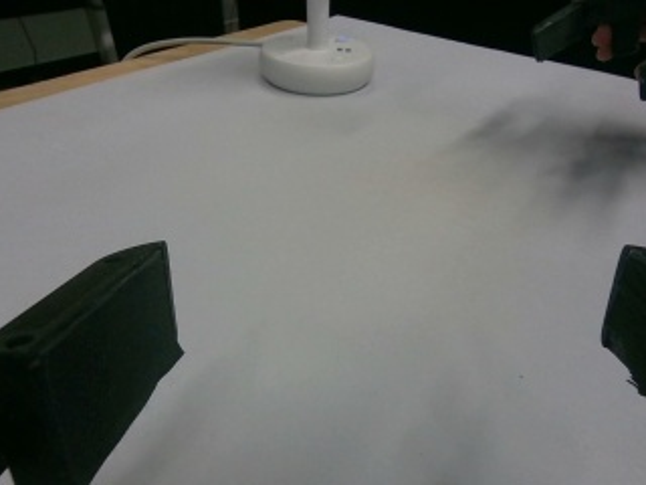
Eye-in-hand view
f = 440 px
Estimate, in the real 3D scene, the distance from pixel column 340, row 128 to pixel column 291, row 320. -> About 8.4 in.
Estimate how far from the lens pixel column 243, row 59 is. -> That's 19.8 in.
Checking: how far is pixel column 513, row 364 from pixel column 243, row 59? -> About 17.6 in apart.
